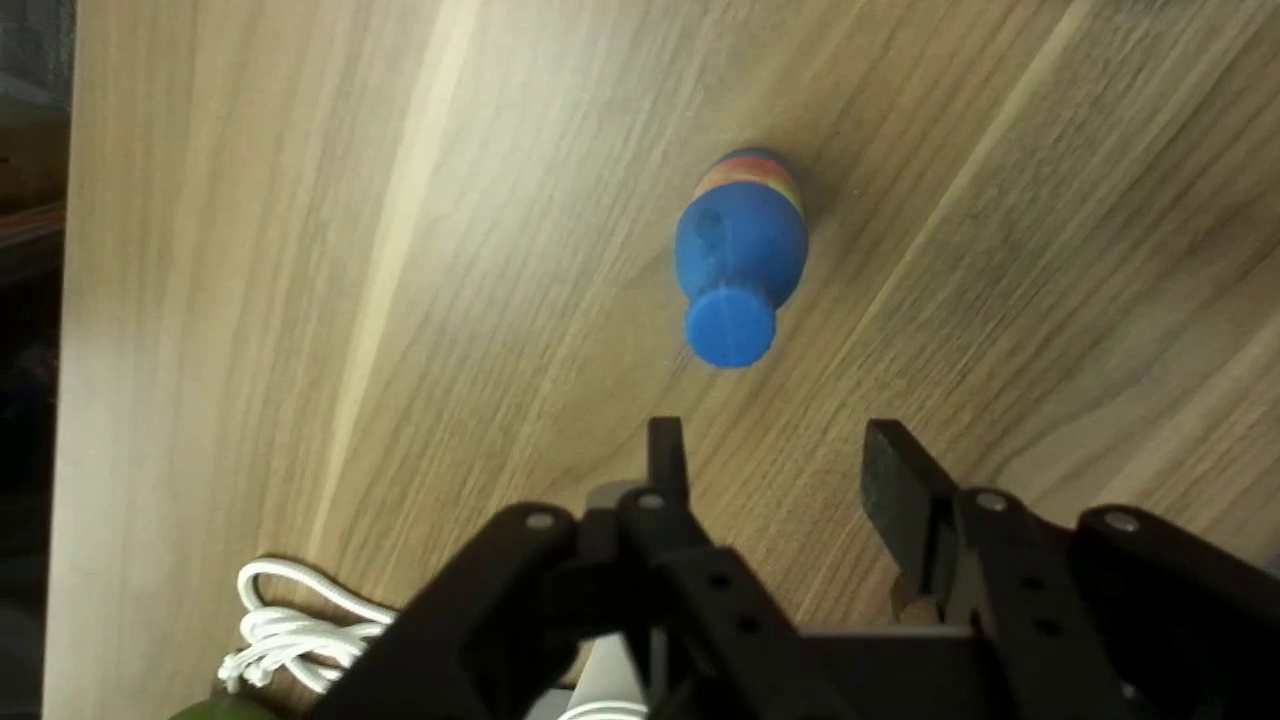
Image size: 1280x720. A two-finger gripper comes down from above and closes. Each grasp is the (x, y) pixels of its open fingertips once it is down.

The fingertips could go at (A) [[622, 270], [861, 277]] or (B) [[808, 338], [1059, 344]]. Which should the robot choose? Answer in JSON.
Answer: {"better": "A", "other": "misses"}

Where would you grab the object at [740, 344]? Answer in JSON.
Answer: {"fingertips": [[654, 268], [825, 282]]}

